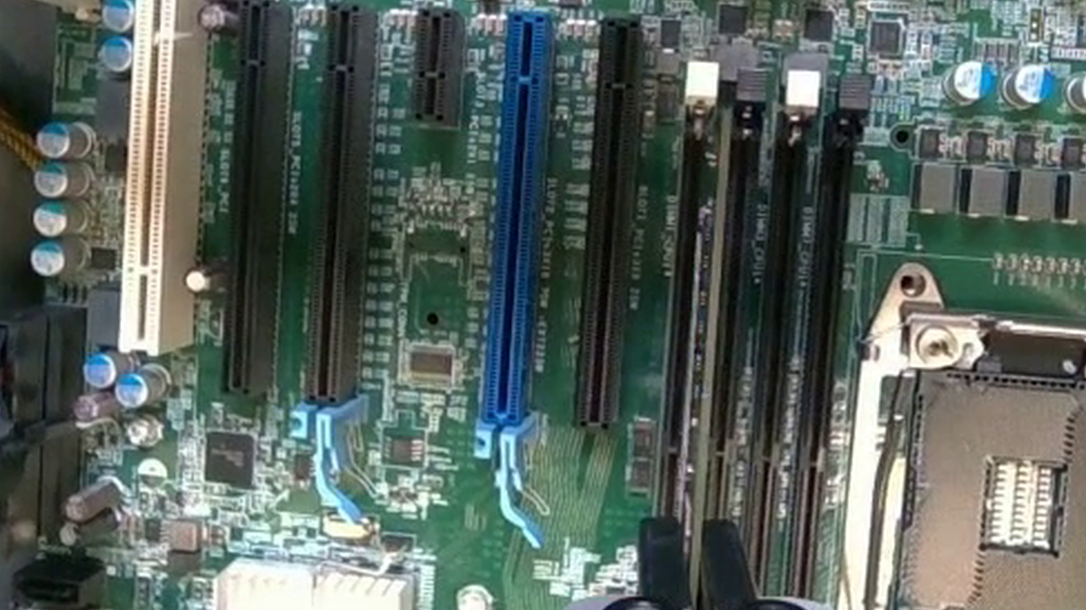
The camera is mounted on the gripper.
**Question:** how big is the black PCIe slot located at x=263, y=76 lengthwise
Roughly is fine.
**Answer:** 0.09 m

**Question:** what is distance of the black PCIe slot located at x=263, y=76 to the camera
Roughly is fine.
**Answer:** 0.20 m

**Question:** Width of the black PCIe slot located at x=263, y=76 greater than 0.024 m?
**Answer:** Nope

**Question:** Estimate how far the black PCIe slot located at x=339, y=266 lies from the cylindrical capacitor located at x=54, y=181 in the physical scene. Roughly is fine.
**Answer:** 0.07 m

